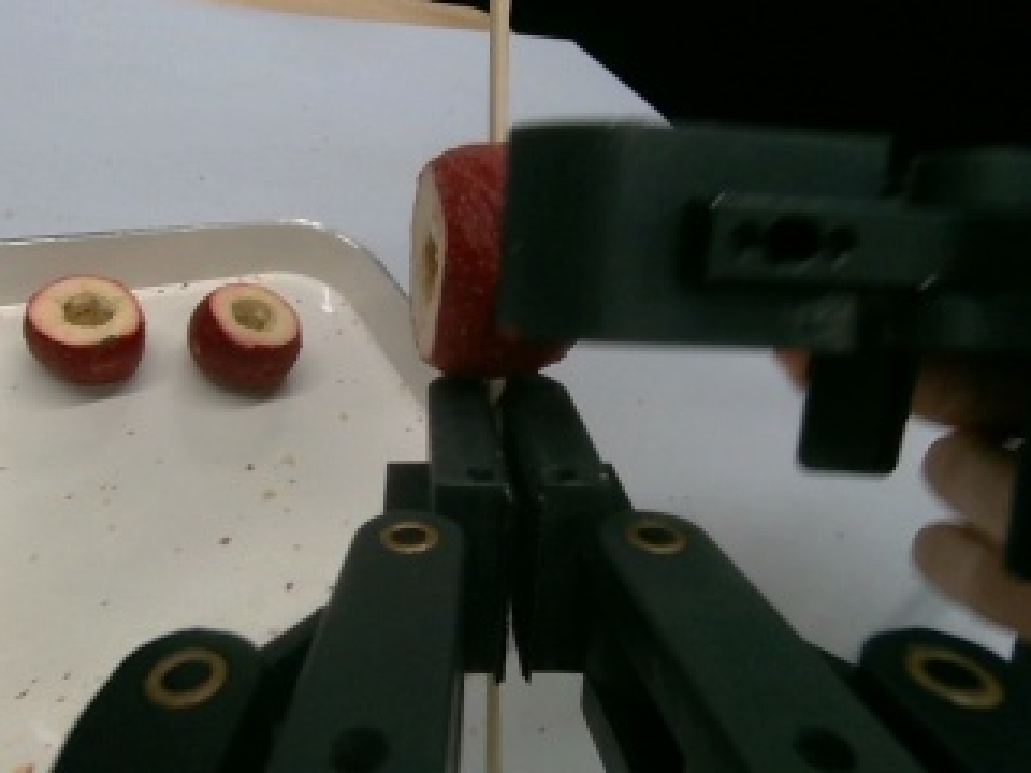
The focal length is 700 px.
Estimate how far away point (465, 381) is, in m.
0.098
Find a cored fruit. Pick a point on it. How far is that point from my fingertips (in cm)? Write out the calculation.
Where the fingertips would meet: pixel (479, 433), depth ≈ 11.4 cm
Cored fruit: pixel (462, 268), depth ≈ 8.6 cm
Ahead = object depth - fingertip depth = 8.6 - 11.4 = -2.8 cm
Right of the fingertips ≈ -0.4 cm
Down from the fingertips ≈ -2.2 cm
Distance = √(ahead² + right² + down²) = √((-2.8)² + (-0.4)² + (-2.2)²) = 3.6 cm
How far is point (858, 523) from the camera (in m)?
0.259
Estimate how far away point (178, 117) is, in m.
0.296
